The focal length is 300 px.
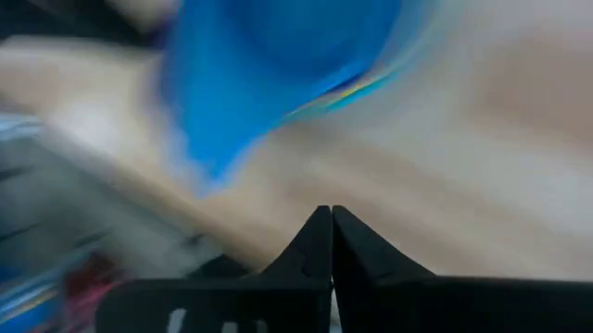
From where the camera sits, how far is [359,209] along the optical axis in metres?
0.16

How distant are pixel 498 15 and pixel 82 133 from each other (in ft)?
0.96

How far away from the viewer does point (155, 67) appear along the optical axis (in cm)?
19.3

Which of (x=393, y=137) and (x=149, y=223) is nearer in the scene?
(x=393, y=137)

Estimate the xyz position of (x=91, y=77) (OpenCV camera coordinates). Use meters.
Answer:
(-0.155, -0.068, 0.222)

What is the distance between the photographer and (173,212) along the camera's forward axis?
233mm

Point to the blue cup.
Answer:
(270, 74)

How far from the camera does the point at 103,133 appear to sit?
23.8 centimetres

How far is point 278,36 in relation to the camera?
0.14 m

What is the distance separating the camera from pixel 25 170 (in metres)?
0.31

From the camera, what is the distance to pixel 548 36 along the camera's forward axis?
0.356 feet

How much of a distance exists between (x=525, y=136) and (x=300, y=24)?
10.7 cm

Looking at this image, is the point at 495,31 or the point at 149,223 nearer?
the point at 495,31

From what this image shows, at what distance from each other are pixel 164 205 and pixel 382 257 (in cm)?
20.9

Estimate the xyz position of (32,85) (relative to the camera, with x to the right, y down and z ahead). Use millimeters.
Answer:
(-231, -71, 258)

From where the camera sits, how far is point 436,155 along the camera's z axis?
0.453ft

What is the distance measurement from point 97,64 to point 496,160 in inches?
10.06
